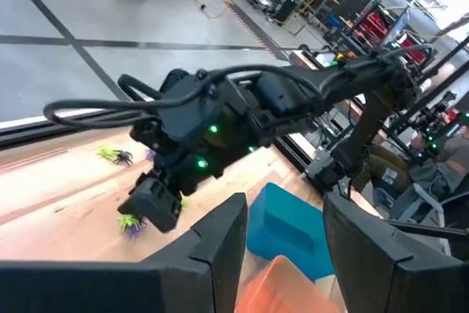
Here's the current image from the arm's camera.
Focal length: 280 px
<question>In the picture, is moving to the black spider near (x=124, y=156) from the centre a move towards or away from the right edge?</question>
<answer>Away from.</answer>
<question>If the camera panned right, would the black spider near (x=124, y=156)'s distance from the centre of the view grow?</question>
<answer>Yes.</answer>
